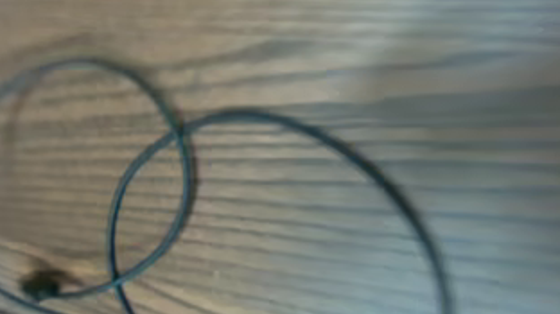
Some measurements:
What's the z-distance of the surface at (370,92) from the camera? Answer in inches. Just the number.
8.5

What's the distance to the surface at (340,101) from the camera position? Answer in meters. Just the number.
0.221

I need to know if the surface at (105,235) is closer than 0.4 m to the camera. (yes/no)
yes

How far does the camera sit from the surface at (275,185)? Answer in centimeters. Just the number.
24.1

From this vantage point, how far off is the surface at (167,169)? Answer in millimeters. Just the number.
264

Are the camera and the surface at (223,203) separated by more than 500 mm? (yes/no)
no

